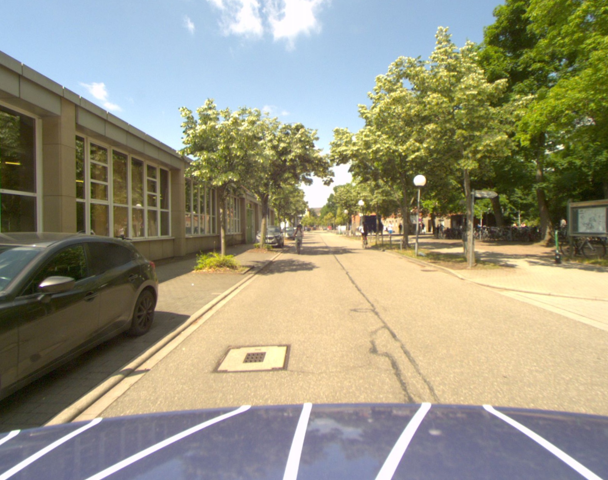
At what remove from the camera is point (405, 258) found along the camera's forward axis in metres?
17.2

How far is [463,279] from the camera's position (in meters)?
10.8

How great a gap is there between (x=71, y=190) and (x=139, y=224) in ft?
15.0

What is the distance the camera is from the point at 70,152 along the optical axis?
28.8 feet

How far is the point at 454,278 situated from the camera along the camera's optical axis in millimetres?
11001

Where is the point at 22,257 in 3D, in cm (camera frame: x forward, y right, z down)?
(356, -283, 17)

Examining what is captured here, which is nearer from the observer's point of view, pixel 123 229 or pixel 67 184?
pixel 67 184

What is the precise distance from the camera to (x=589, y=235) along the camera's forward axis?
12139 mm

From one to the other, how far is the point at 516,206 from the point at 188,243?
4688cm

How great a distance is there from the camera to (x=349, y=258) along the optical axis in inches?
717

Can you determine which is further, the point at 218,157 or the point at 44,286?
the point at 218,157

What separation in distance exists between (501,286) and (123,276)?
9228mm

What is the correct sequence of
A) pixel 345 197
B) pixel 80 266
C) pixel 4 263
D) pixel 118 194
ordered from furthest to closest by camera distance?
pixel 345 197 > pixel 118 194 > pixel 80 266 > pixel 4 263

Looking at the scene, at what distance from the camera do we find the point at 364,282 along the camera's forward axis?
413 inches

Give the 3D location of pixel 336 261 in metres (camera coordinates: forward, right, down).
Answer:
(16.47, 1.52, 1.00)

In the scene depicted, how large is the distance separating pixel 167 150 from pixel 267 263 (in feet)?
20.9

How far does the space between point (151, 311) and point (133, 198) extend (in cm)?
907

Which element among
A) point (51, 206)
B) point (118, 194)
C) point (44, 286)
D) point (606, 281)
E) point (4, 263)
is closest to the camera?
point (4, 263)

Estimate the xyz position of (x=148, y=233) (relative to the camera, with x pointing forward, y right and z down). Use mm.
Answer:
(14061, -6208, -250)

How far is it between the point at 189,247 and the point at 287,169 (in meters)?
6.48

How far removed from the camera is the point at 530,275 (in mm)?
11065

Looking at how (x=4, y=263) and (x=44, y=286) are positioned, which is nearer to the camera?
(x=4, y=263)

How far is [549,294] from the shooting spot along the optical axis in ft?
27.2
